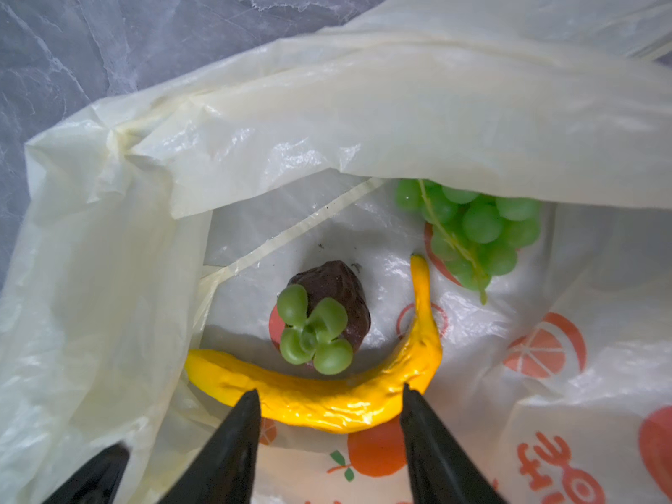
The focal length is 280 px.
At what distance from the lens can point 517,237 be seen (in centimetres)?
14.3

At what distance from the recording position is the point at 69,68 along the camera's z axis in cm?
25.1

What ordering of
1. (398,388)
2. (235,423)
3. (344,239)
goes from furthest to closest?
(344,239)
(398,388)
(235,423)

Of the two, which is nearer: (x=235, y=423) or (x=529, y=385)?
(x=235, y=423)

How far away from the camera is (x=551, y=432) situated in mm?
136

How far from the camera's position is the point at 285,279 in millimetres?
211

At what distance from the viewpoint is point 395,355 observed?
18.0 centimetres

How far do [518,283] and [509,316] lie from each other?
2.0cm

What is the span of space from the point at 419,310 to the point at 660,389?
102 millimetres

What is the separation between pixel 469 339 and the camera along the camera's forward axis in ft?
0.62

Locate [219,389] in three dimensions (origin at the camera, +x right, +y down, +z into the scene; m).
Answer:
(-0.079, 0.087, 0.192)

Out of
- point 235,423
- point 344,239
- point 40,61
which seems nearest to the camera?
point 235,423

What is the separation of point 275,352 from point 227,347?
0.04 meters

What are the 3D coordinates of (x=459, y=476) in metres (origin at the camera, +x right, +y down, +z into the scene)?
(0.026, 0.045, 0.062)

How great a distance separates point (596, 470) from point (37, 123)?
458mm

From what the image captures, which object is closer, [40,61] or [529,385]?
[529,385]

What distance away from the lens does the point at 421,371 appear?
17.1 cm

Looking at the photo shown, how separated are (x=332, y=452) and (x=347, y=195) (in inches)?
6.40

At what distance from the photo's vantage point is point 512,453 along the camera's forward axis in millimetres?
140

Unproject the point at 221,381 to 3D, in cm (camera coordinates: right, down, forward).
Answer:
(-7.8, 8.3, 19.2)

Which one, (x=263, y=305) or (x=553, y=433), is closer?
(x=553, y=433)

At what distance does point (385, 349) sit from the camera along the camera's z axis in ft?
0.65

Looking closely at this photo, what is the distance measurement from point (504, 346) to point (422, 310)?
0.06 m
